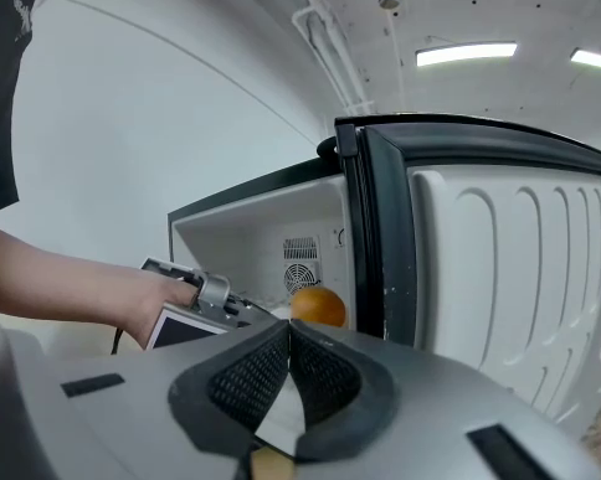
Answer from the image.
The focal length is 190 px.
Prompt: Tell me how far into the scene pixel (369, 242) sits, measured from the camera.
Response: 10.2 cm

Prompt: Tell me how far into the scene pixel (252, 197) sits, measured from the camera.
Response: 20.4 cm

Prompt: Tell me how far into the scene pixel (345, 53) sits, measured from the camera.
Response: 116.8 cm

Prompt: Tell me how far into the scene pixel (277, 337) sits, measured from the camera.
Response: 9.7 cm

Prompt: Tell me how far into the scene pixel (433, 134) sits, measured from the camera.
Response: 8.6 cm

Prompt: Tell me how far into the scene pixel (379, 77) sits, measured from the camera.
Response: 213.0 cm

